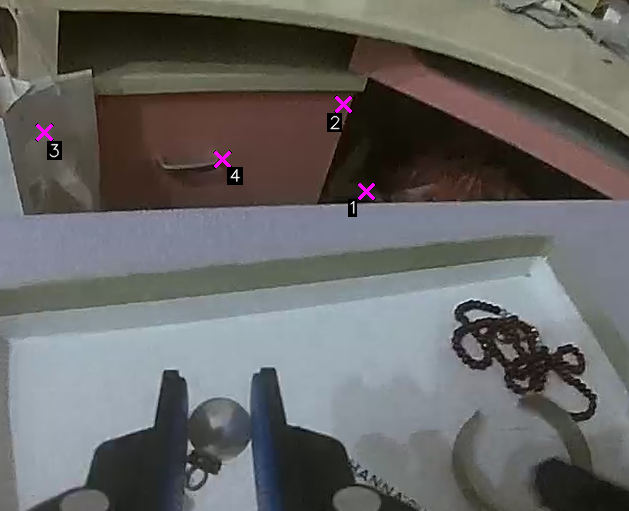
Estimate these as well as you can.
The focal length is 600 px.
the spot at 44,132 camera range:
48.6 cm
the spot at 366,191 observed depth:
99.2 cm
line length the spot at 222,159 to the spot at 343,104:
15.8 cm
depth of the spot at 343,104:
69.5 cm
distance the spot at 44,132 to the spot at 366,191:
60.2 cm
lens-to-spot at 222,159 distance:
67.7 cm
